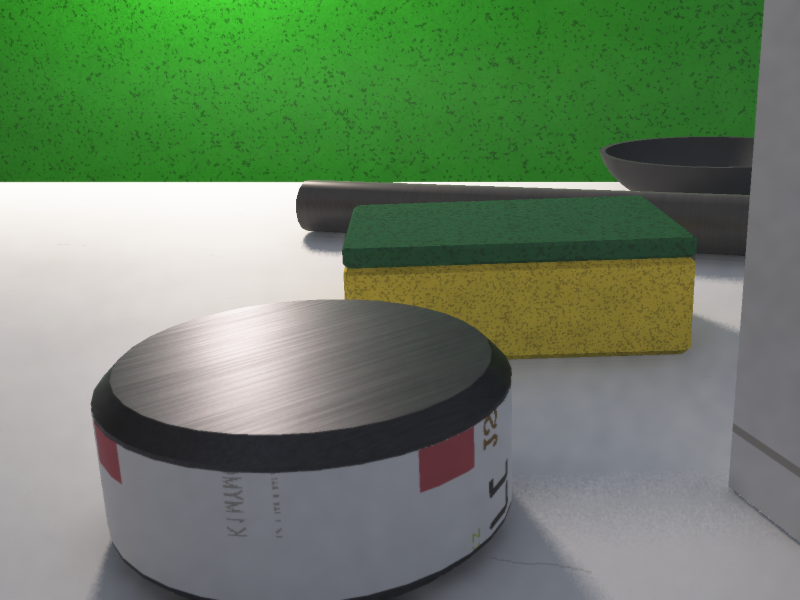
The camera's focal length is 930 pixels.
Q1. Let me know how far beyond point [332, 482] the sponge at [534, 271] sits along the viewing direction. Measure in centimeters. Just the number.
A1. 11.8

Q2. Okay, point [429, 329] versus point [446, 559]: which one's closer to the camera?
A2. point [446, 559]

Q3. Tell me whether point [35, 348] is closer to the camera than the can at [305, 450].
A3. No

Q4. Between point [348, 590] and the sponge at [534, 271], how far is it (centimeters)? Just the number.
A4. 13.5

